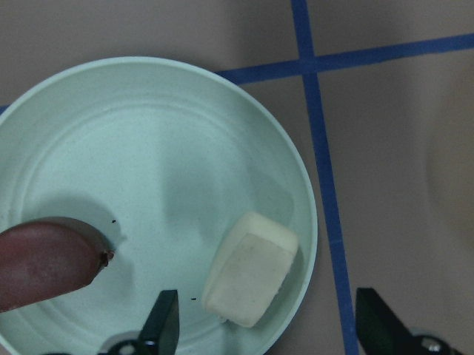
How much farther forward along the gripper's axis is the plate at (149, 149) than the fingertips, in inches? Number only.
2.2

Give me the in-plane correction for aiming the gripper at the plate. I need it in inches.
2.6 to the left, 2.7 up

